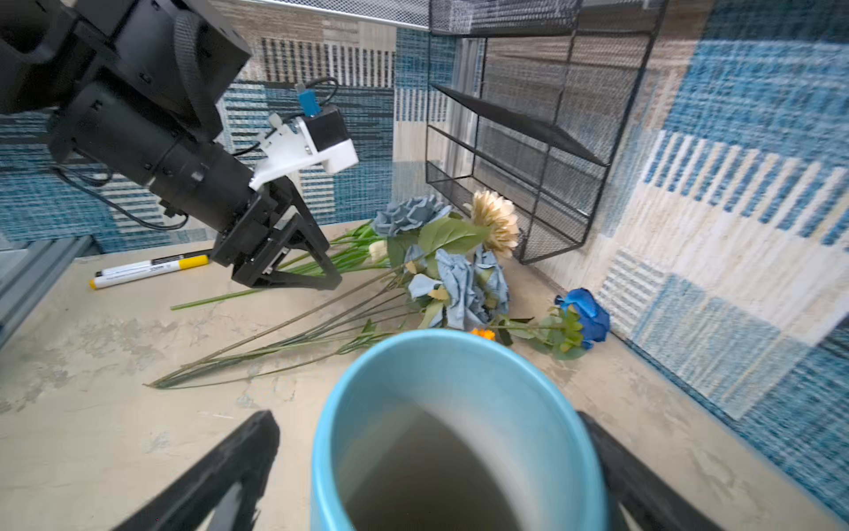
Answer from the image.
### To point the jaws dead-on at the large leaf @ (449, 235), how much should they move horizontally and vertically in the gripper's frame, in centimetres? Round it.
right 4 and down 5

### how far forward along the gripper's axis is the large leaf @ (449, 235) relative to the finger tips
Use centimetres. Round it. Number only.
28

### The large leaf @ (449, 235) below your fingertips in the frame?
no

